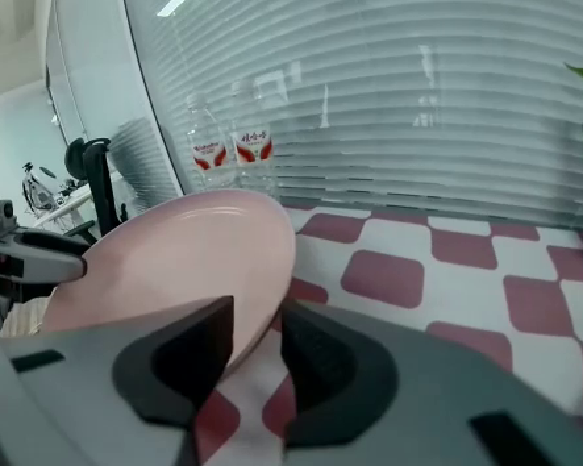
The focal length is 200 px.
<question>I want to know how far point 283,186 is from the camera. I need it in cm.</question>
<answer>40.1</answer>
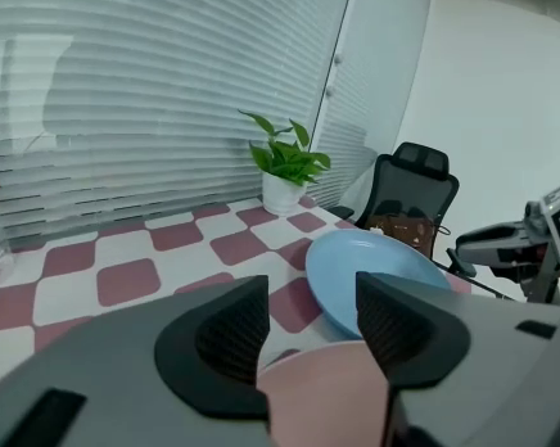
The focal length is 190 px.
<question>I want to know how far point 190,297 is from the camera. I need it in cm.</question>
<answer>7.8</answer>
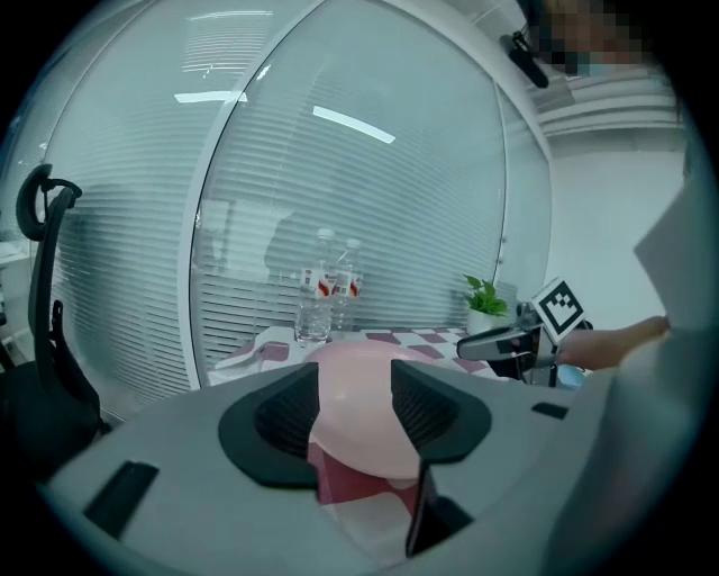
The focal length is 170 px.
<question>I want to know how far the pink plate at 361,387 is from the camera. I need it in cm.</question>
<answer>23.5</answer>
